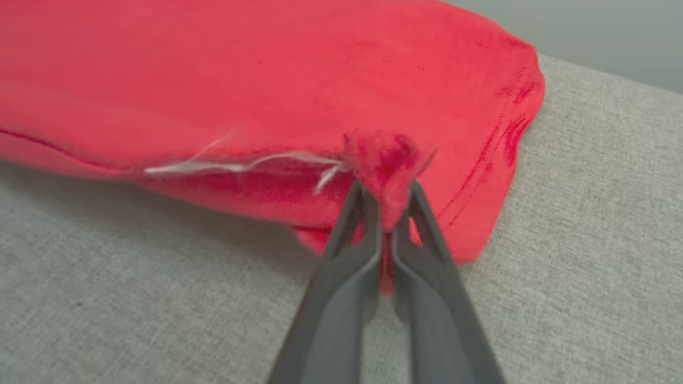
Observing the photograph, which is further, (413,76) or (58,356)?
(413,76)

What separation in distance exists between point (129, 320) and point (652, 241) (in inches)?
7.55

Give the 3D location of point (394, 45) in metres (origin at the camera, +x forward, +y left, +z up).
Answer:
(0.226, -0.027, 0.075)

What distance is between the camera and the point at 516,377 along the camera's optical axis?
14.4cm

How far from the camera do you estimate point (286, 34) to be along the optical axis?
0.23 metres

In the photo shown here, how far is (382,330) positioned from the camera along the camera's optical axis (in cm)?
14.7

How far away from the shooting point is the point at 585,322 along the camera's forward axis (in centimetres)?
15.4

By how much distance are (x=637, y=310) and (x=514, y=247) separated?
4.5 cm

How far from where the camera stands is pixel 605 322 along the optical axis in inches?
6.05

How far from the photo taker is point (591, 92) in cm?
23.6

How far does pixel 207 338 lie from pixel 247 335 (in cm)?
1.2

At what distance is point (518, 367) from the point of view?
5.73 inches

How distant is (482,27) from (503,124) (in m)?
0.07

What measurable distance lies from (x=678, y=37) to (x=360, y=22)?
315 mm

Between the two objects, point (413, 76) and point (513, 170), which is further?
point (413, 76)

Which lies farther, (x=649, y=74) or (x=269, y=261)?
(x=649, y=74)

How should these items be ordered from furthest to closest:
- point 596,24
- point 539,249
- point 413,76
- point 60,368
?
point 596,24 > point 413,76 > point 539,249 > point 60,368

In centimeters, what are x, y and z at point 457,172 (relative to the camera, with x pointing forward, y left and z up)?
(18.0, -4.6, 0.8)

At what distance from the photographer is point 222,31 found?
0.787 ft

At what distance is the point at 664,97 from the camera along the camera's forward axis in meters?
0.24

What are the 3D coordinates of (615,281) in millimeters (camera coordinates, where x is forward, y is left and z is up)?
(162, -99, -32)

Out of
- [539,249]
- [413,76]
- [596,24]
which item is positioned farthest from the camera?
[596,24]

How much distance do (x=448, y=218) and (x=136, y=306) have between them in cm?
11.1
